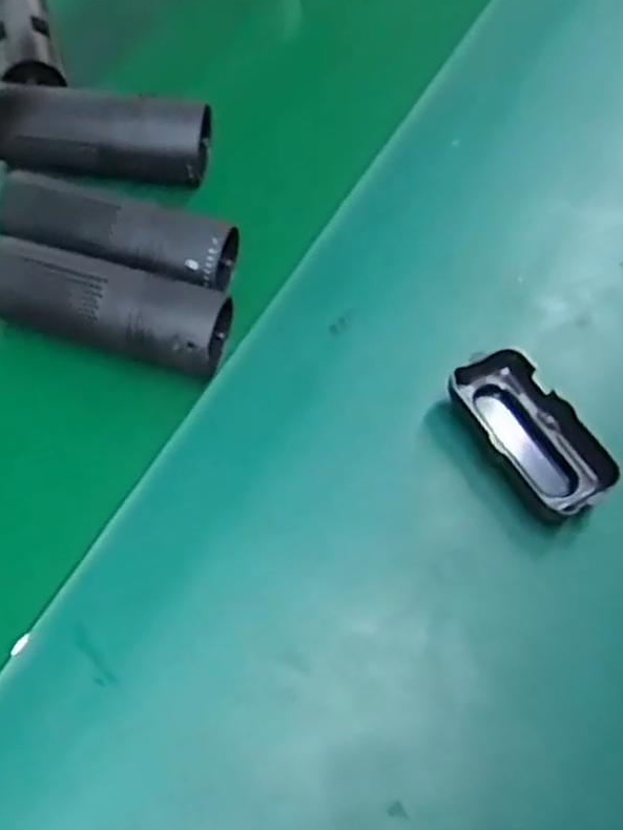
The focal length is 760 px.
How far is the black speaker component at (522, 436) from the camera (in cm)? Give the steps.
Opposite edges: (473, 361), (589, 506)
Actual size ≈ 11.5 cm
Size in pixels = √((589 − 473)² + (506 − 361)²) = 186 px
Depth = focal length × actual size / size in pixels = 760 × 11.5 / 186 = 47.0 cm
